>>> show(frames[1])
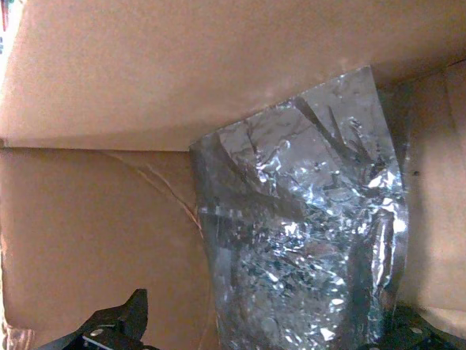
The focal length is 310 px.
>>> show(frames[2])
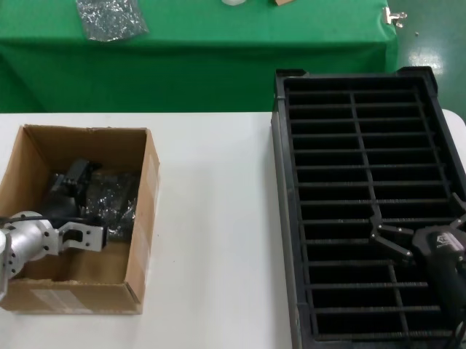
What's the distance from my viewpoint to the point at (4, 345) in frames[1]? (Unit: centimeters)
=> 16.5
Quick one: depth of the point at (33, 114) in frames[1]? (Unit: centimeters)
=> 14.0
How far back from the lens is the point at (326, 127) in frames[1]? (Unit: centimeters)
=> 15.3
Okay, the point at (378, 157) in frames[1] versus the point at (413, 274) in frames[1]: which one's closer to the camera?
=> point at (378, 157) in frames[1]
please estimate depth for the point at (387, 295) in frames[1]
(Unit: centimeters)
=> 13.7
